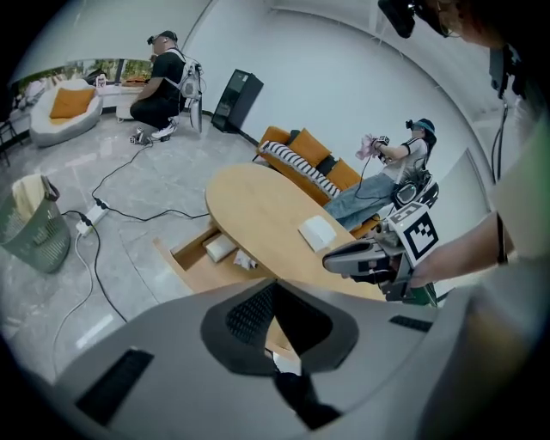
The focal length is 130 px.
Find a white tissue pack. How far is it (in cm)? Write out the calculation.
Pixel: (318, 231)
Opposite edges: (307, 219), (328, 246)
Apparent size = sqrt((328 - 307)**2 + (246 - 219)**2) = 34 px
True size ~ 10.2 cm
Distance from the camera = focal length * true size / apparent size = 130 * 10.2 / 34 = 39.0 cm
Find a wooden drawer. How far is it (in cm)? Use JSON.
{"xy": [191, 259], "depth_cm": 28.9}
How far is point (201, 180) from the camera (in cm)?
95.1
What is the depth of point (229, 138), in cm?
181.5
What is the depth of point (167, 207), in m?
0.655
